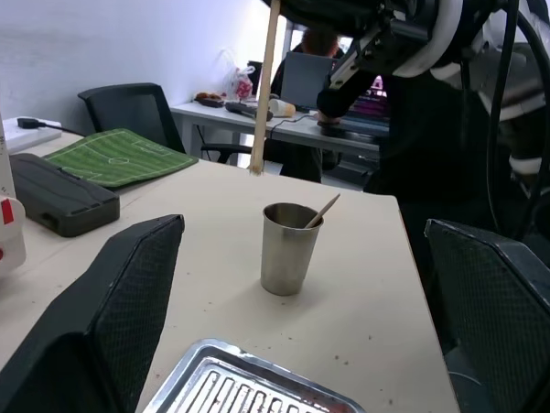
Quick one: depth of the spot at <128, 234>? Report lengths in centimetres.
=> 7.8
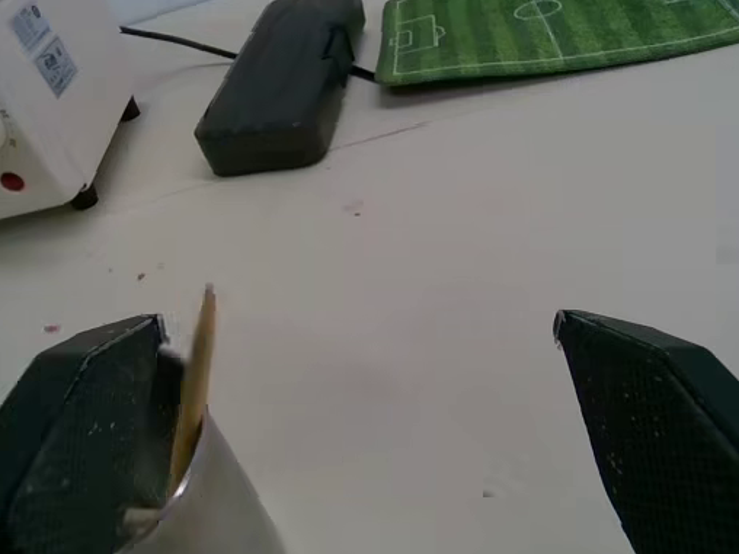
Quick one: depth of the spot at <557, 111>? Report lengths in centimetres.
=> 34.3
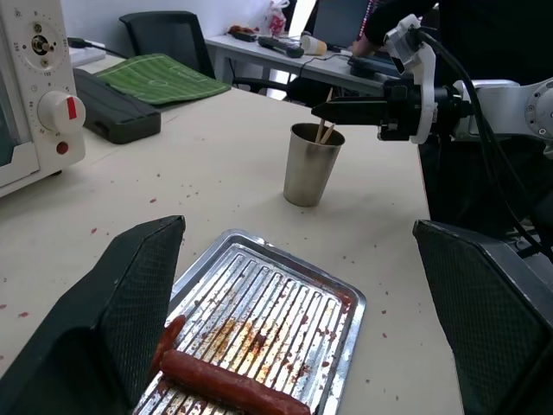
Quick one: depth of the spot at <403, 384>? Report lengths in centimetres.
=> 23.9
